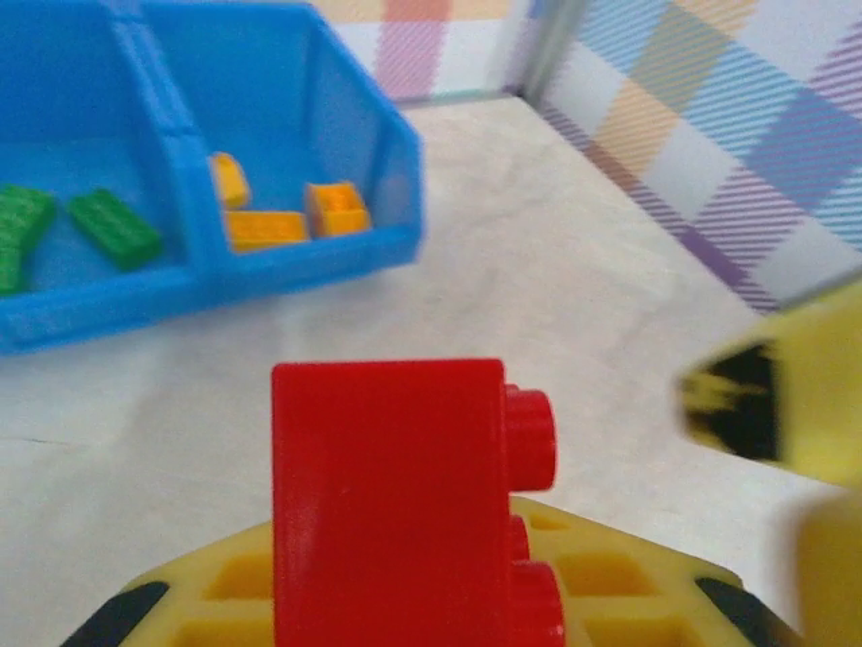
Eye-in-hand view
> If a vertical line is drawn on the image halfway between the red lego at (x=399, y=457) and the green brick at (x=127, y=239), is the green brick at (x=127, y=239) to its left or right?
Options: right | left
left
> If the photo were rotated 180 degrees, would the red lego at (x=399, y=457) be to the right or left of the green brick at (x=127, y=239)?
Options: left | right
left
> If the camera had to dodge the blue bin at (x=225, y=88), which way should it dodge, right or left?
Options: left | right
right
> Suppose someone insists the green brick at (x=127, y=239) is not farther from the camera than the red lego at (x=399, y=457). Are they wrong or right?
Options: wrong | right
wrong
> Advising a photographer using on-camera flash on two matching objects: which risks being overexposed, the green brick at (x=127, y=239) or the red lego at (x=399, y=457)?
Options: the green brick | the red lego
the red lego
